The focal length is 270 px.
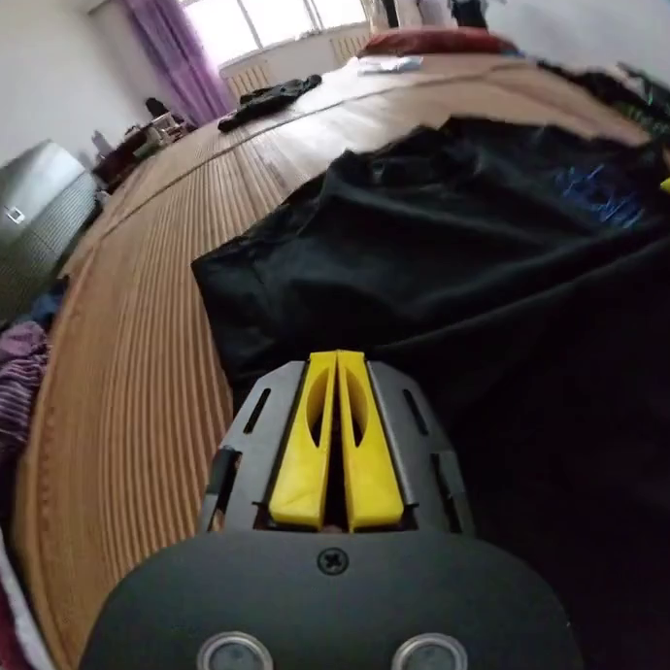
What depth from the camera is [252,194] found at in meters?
0.337

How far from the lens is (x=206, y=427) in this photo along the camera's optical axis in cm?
17.5

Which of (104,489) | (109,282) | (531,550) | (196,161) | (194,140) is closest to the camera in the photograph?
(531,550)

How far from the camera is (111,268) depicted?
1.288ft

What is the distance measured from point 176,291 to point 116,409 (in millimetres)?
140

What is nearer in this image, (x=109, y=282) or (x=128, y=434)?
(x=128, y=434)

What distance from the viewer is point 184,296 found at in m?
0.261

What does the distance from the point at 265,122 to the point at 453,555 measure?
2.724 ft

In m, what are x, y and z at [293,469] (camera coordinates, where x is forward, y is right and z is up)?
(0.070, -0.012, -0.037)

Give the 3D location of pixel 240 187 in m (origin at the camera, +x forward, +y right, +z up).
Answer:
(0.365, -0.140, 0.222)

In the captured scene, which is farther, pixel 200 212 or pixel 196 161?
pixel 196 161

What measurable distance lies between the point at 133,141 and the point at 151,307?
6.226 feet

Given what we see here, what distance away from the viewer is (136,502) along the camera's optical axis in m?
0.152

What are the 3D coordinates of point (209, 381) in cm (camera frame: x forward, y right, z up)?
(19.3, -9.6, -3.4)

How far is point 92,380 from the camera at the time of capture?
243mm

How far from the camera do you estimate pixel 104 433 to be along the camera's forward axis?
7.72 inches

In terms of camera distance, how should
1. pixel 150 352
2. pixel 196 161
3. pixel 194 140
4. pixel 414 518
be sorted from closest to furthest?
pixel 414 518 → pixel 150 352 → pixel 196 161 → pixel 194 140

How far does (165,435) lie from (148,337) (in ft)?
0.395

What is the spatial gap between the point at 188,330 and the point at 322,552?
23.4 cm

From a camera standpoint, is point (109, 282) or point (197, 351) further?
point (109, 282)

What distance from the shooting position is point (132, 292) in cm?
30.9

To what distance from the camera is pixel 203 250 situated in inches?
11.69

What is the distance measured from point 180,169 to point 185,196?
0.287 meters
